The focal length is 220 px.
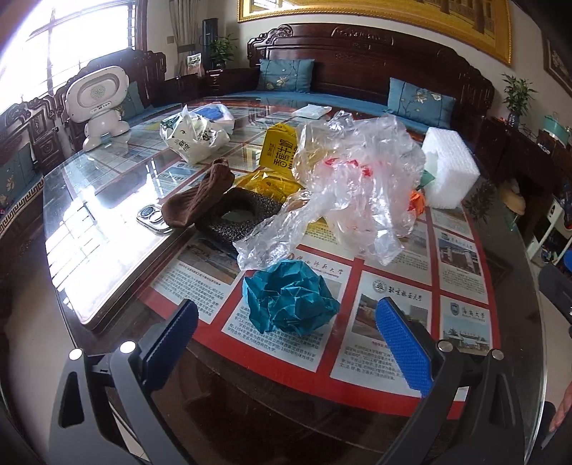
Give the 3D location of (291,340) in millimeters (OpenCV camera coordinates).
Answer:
(3, 71, 142)

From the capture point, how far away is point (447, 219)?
0.813 ft

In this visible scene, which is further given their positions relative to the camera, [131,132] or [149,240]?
[131,132]

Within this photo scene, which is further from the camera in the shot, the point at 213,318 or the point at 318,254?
the point at 318,254

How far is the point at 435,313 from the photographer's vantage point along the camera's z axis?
0.499 ft

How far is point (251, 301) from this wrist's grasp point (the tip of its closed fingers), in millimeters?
26

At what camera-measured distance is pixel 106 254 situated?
16.9 centimetres

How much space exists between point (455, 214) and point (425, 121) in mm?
1300

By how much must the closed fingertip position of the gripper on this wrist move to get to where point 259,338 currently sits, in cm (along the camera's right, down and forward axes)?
(-1.9, 3.5, 1.2)

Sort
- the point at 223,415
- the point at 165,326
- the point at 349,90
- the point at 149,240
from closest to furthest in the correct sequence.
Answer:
the point at 165,326
the point at 223,415
the point at 149,240
the point at 349,90

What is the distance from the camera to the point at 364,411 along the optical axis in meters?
0.104

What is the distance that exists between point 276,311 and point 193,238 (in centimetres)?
13.0

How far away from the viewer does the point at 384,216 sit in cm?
11.8

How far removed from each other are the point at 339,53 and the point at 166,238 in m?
1.873

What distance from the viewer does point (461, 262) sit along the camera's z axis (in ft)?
0.631

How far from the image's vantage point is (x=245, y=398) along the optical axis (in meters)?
0.112

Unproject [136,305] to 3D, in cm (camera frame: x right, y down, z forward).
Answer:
(-13.0, 5.7, 15.1)

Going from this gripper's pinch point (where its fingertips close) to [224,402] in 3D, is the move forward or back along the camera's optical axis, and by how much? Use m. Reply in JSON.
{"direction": "back", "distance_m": 0.022}

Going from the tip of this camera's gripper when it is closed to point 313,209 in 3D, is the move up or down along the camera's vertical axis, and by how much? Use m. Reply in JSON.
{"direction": "up", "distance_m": 0.055}

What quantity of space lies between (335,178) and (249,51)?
228.8cm

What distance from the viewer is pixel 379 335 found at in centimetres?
14.3

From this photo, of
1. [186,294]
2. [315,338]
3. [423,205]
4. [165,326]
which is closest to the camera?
[165,326]

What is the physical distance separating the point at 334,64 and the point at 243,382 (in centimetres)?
195.3

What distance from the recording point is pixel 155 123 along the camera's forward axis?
2.026 feet

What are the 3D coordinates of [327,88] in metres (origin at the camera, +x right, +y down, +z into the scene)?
(0.330, -1.231, 1.481)

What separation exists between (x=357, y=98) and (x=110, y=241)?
1821 millimetres

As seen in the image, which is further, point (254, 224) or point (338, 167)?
point (254, 224)
